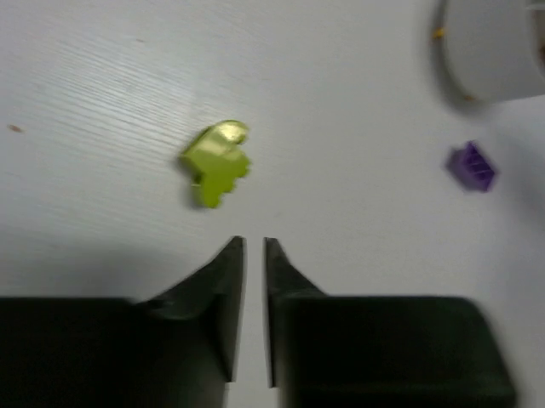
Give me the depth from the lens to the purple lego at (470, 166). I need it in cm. About 38.0 centimetres.
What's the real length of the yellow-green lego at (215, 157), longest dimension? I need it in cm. Somewhere around 5.7 centimetres.
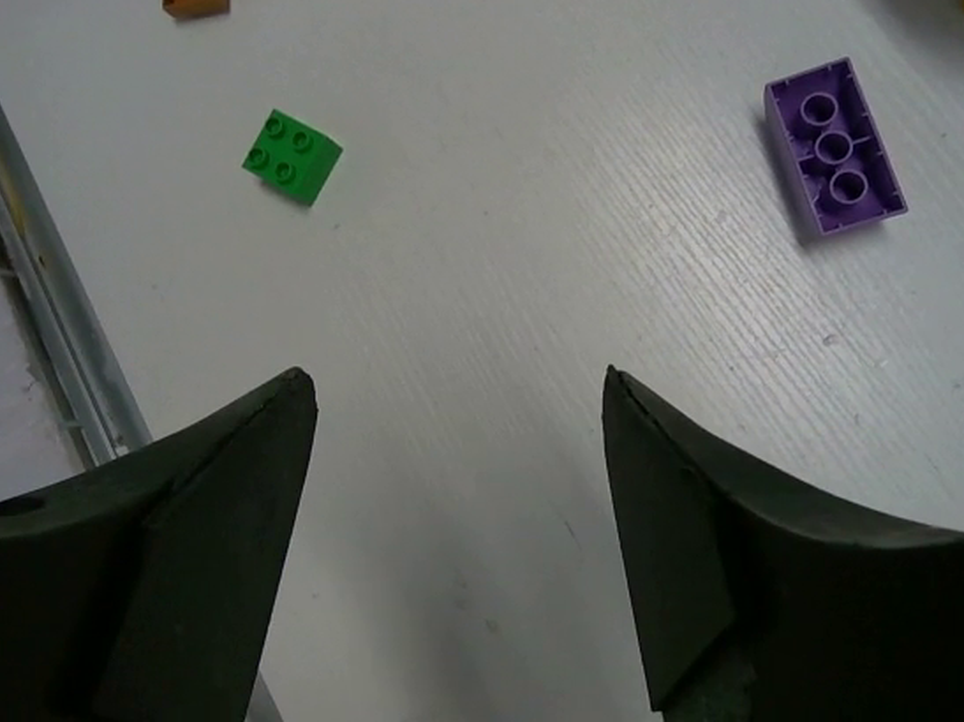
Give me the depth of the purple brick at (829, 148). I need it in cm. About 26.6 centimetres.
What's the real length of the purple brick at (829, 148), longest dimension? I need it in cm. Somewhere around 6.3 centimetres.
